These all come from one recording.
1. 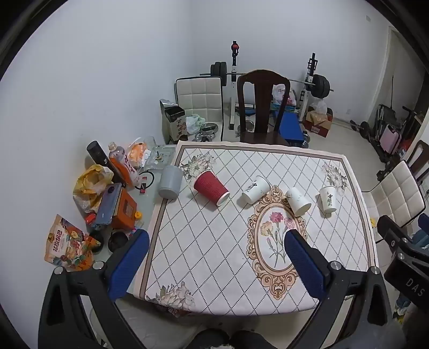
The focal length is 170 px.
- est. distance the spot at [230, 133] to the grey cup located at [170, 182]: 159.0 cm
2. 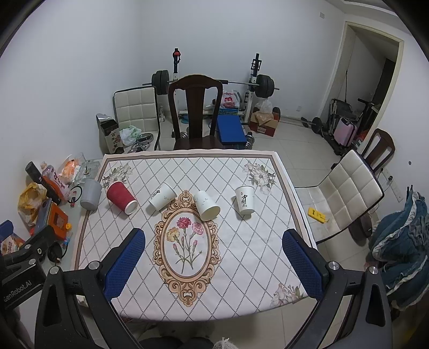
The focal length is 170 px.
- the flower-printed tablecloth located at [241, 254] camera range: 50.4 cm
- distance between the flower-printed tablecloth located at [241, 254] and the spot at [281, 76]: 264.1 cm
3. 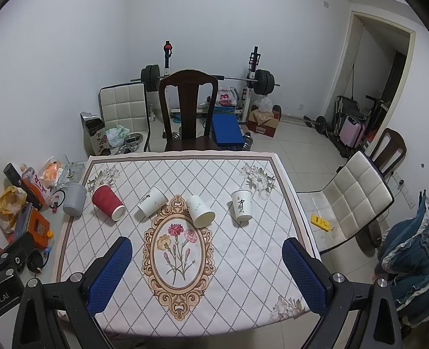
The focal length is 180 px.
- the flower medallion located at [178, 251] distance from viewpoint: 50.6 cm
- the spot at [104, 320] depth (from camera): 31.2 cm
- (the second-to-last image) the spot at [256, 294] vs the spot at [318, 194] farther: the spot at [318, 194]
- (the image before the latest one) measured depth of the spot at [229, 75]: 202.6 cm
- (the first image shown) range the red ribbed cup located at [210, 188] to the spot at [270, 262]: 32.1 cm
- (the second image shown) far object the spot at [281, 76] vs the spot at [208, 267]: the spot at [281, 76]
